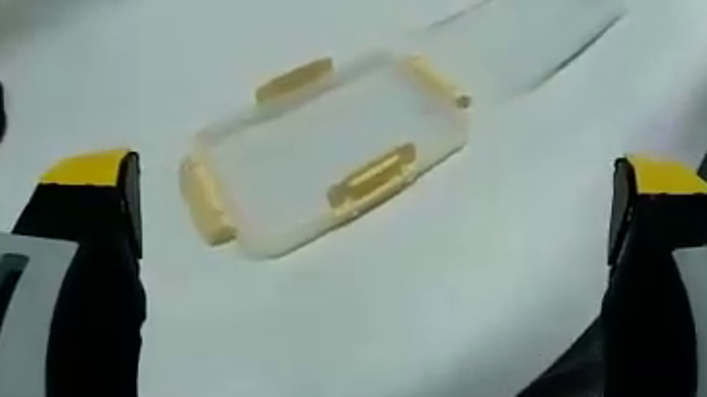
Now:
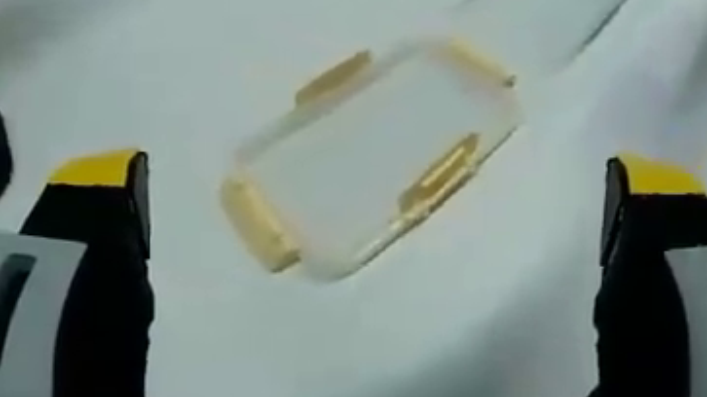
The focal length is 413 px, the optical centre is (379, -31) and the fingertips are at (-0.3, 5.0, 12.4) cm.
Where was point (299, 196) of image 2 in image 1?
[246, 182]
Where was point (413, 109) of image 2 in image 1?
[365, 118]
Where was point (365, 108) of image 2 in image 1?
[322, 112]
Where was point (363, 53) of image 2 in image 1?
[324, 60]
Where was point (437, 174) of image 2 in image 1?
[366, 176]
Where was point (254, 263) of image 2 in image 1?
[196, 235]
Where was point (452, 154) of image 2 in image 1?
[385, 160]
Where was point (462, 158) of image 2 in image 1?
[397, 166]
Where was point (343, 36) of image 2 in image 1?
[317, 43]
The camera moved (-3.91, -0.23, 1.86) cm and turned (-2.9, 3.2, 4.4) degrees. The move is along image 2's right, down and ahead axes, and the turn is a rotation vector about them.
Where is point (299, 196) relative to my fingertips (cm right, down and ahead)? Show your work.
In image 1: (246, 182)
Lens distortion: too large to triangulate
Depth ≈ 21.1 cm
Right of the camera ≈ -4.7 cm
Down from the camera ≈ 13.2 cm
From the fingertips = (right, down, depth) - fingertips = (-4.7, 13.2, 21.1) - (-0.3, 5.0, 12.4) = (-4.4, 8.2, 8.7) cm
Would closing now pinch that exact spot? no
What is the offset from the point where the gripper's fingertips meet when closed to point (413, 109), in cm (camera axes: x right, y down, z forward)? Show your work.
In image 1: (365, 118)
Lens distortion: small
With the camera's turn undone = (365, 118) rotated by (2.9, -3.2, -4.4) degrees = (353, 97)
Shift in x = 353 - 413 = -60 px
Pixels from centre = 353 - 379 = -26 px
Depth = (focal length * move right - pixels from centre * move ahead) / shift = (413 * (-3.91) - (-26) * 1.86) / (-60) = (-1614.83 - (-48.36)) / (-60) = -1566.47 / (-60) = 26.1 cm
Right of the camera ≈ 2.3 cm
Down from the camera ≈ 9.2 cm
From the fingertips = (right, down, depth) - fingertips = (2.3, 9.2, 26.1) - (-0.3, 5.0, 12.4) = (2.6, 4.2, 13.7) cm
Would closing now pinch that exact spot? no
